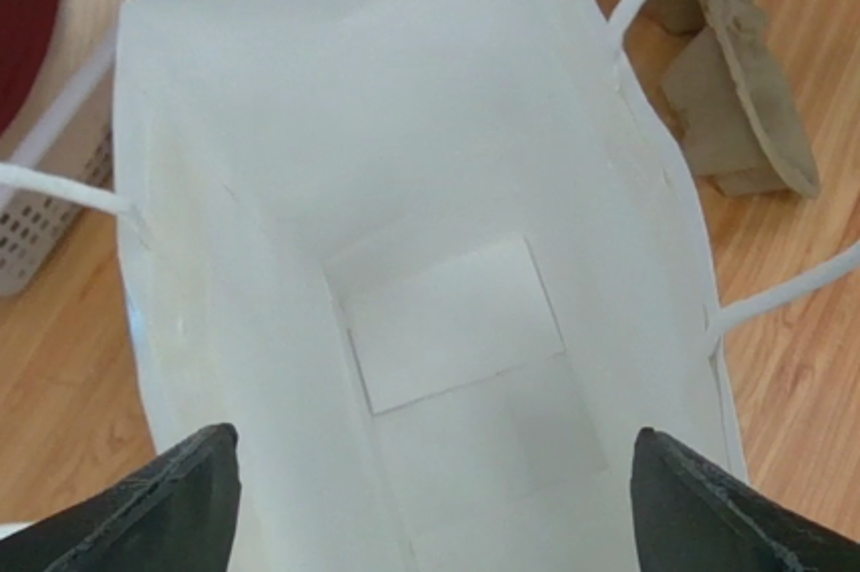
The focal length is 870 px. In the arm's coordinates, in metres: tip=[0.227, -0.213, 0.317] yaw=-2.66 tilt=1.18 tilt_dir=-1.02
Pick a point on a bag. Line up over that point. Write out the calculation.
Bag: pixel (421, 280)
Going straight down, the gripper lands at: (535, 560)
Gap right in the image ≈ -0.058 m
Gap up in the image ≈ 0.149 m
Image right, in the arm's axes = (cos(yaw), sin(yaw)) = (cos(-2.66), sin(-2.66)) = (-0.886, -0.463)
Image up, in the arm's axes = (-sin(yaw), cos(yaw)) = (0.463, -0.886)
Move = gap right × image right + gap up × image up = -0.058 × (-0.886, -0.463) + 0.149 × (0.463, -0.886) = (0.120, -0.105) m
Goal = tip + move = (0.227, -0.213) + (0.120, -0.105) = (0.347, -0.318) m
Distance to move = √(0.120² + (-0.105)²) = 0.159 m
Lined up already (within 0.02 m)? 0.159 ≥ 0.02, so no
